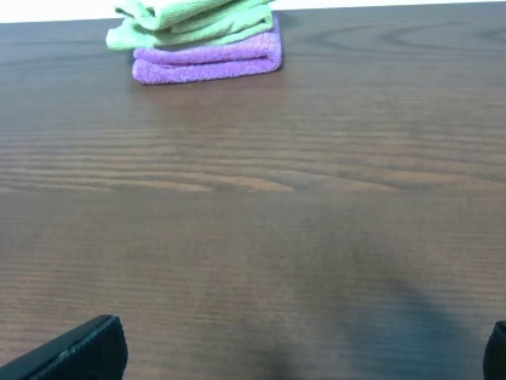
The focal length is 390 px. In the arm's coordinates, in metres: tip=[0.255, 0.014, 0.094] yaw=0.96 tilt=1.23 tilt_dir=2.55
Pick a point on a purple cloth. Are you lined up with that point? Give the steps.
Purple cloth: at (252, 57)
Spot straight below the gripper: below the picture
Error right in the picture ≈ -0.059 m
Error up in the picture ≈ 0.346 m
Picture right, in the arm's axes = (cos(yaw), sin(yaw)) = (cos(0.96), sin(0.96)) = (0.574, 0.819)
Picture up, in the arm's axes = (-sin(yaw), cos(yaw)) = (-0.819, 0.574)
Move = error right × picture right + error up × picture up = -0.059 × (0.574, 0.819) + 0.346 × (-0.819, 0.574) = (-0.317, 0.150) m
Goal = tip + move = (0.255, 0.014) + (-0.317, 0.150) = (-0.062, 0.164) m
Distance to move = √((-0.317)² + 0.150²) = 0.351 m
Lined up (within 0.02 m)? 0.351 ≥ 0.02, so no
